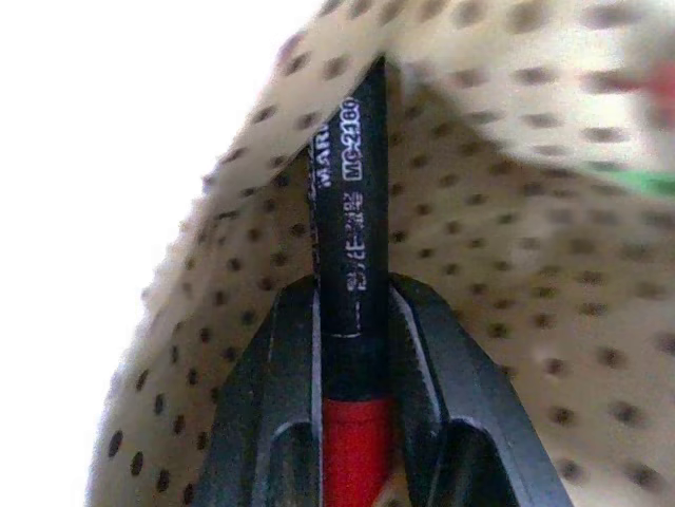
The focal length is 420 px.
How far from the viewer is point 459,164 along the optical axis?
0.105 metres

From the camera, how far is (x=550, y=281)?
97mm

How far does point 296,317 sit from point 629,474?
0.066 m

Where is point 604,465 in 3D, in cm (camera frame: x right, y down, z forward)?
(5.1, 4.0, 7.7)

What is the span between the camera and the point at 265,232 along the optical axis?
100 millimetres

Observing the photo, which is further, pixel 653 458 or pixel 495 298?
pixel 495 298

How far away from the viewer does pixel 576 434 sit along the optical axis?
0.267 feet

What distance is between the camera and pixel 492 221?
0.105 m

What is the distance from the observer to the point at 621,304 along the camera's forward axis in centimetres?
8.6

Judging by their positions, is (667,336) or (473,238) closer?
(667,336)

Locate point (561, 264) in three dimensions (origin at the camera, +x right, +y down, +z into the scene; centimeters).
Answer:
(5.3, 0.3, 9.6)

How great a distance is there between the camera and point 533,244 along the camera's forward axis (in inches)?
3.95

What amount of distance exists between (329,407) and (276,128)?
0.060 m

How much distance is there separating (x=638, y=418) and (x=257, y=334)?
7.2 centimetres

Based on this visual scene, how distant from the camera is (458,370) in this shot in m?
0.067

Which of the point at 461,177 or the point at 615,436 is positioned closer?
the point at 615,436
